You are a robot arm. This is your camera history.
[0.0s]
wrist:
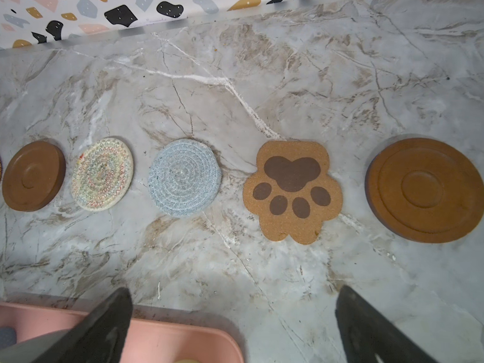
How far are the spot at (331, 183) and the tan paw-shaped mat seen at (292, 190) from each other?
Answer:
1.8 inches
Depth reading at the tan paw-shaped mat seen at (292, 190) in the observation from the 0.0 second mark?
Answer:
10.4 inches
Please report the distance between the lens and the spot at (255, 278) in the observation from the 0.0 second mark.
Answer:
10.0 inches
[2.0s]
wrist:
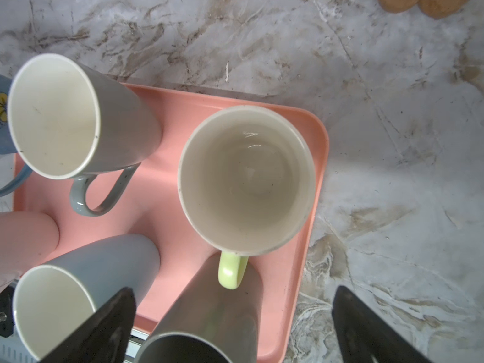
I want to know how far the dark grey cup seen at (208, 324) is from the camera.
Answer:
5.3 inches
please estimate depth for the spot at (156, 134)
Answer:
8.9 inches
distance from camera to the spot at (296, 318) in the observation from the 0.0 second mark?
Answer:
9.4 inches
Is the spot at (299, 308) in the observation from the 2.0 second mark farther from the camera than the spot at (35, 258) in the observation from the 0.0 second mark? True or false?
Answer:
false
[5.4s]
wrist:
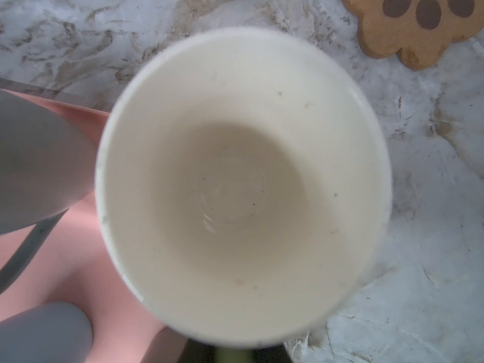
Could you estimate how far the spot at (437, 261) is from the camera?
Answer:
7.5 inches
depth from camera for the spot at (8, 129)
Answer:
3.9 inches
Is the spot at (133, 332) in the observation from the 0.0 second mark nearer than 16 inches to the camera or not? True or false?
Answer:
true
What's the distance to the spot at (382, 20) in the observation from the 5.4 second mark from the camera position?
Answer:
6.9 inches
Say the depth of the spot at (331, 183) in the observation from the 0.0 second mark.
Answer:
10.2 inches
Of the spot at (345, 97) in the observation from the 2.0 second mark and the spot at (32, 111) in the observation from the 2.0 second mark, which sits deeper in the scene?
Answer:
the spot at (345, 97) in the observation from the 2.0 second mark
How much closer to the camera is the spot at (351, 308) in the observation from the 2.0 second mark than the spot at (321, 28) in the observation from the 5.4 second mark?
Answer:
3.9 inches
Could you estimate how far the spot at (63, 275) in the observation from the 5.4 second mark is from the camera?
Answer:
7.4 inches
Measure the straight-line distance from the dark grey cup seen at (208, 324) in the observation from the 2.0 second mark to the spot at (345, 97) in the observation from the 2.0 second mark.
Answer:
8.4 inches
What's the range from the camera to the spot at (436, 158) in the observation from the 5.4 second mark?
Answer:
7.4 inches
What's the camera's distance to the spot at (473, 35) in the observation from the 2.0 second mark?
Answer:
7.3 inches
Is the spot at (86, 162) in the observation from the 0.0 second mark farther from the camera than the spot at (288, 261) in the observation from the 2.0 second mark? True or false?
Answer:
true
